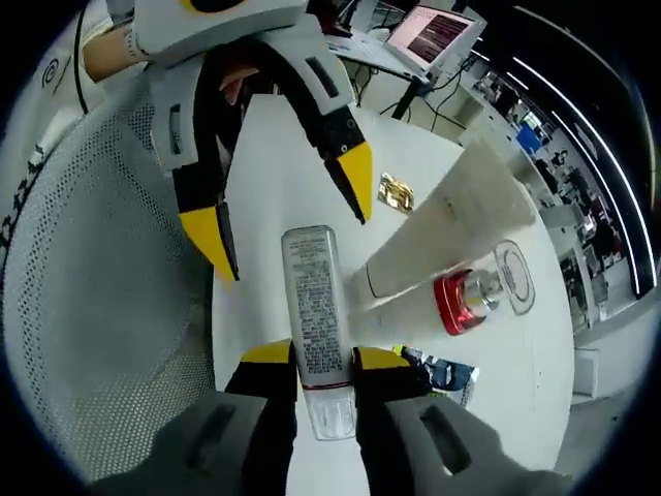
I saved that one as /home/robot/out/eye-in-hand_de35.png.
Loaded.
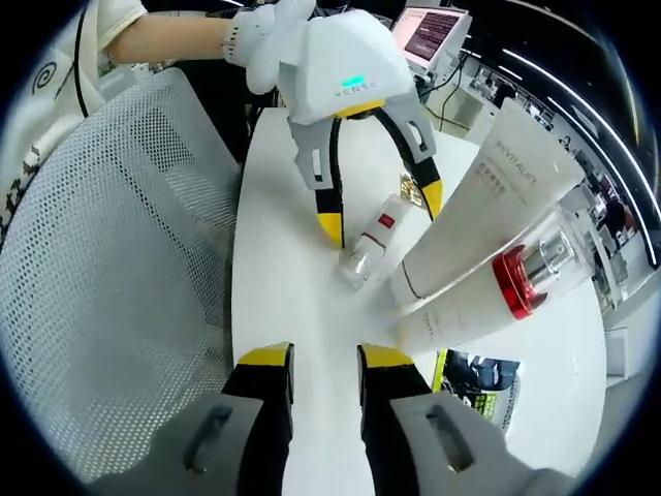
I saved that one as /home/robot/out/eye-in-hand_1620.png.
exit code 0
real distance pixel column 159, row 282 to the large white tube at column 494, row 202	272 mm
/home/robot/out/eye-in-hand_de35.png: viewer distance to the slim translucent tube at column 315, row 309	101 mm
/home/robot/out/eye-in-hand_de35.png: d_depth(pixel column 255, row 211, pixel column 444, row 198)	122 mm
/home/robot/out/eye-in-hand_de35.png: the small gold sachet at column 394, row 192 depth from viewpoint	323 mm
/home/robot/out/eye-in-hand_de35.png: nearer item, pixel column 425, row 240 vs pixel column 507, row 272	pixel column 507, row 272
